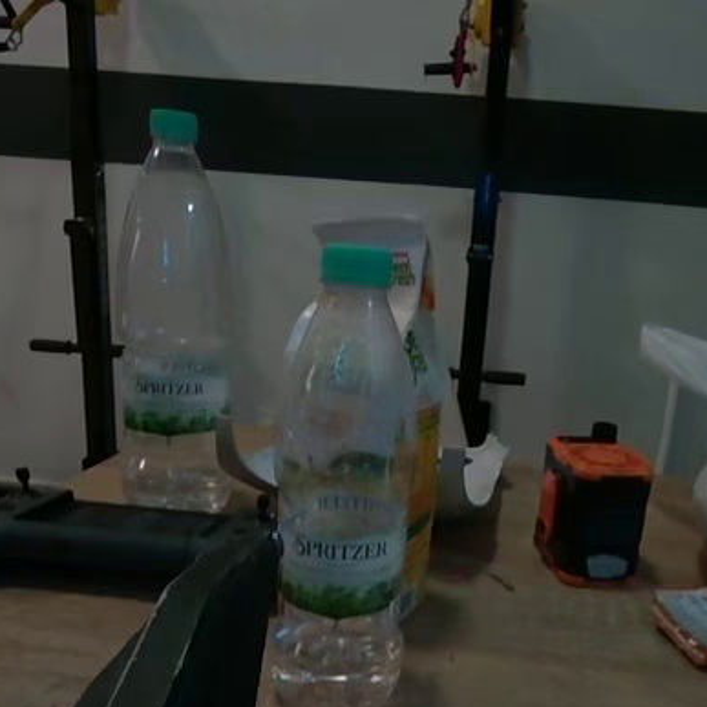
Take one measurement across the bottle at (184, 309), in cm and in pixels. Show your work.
Physical size ≈ 6.8 cm
Edges: (123, 311), (226, 309)
Apparent size = √((226 - 123)² + (311 - 309)²) = 103 px
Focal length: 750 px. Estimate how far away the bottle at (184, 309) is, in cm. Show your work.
Depth = focal length · physical size / apparent size = 750 · 6.8 / 103 = 49.5 cm
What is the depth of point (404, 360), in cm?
32.7
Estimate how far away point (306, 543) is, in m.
0.33
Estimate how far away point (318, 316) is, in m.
0.32
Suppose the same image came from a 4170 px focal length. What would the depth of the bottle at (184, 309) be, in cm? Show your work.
Depth = focal length · physical size / apparent size = 4170 · 6.8 / 103 = 275.3 cm
